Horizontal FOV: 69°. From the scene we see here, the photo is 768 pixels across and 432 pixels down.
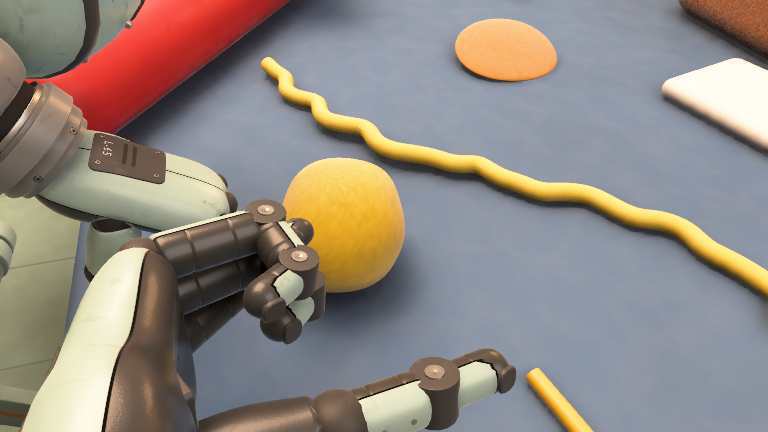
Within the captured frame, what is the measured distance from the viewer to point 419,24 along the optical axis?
1115 mm

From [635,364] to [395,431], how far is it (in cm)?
43.6

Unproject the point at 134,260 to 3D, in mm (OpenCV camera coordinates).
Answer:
(-73, 13, 162)

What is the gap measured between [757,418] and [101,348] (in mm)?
559

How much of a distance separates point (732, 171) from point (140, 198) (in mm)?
777

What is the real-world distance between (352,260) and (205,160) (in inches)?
13.31

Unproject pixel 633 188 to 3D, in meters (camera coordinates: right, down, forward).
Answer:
(0.331, -0.036, 0.735)

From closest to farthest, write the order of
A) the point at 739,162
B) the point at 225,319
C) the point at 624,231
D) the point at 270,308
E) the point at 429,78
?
the point at 270,308, the point at 225,319, the point at 624,231, the point at 739,162, the point at 429,78

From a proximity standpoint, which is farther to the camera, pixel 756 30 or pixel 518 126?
pixel 756 30

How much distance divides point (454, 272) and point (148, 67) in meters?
0.503

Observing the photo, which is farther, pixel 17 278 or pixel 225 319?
pixel 17 278

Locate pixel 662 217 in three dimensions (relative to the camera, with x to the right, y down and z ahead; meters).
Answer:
(0.331, 0.002, 0.658)

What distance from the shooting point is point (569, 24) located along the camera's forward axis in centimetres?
114.2

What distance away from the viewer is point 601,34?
111.0cm

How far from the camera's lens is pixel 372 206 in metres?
0.524

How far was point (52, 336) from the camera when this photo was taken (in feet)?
4.451

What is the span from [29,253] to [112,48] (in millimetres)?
1110

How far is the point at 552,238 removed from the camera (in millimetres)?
657

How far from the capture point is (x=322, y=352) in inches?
20.75

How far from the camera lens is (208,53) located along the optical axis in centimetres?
88.5

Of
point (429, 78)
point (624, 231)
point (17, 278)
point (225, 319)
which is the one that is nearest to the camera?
point (225, 319)

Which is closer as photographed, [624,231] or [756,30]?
[624,231]

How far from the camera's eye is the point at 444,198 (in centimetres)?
70.6
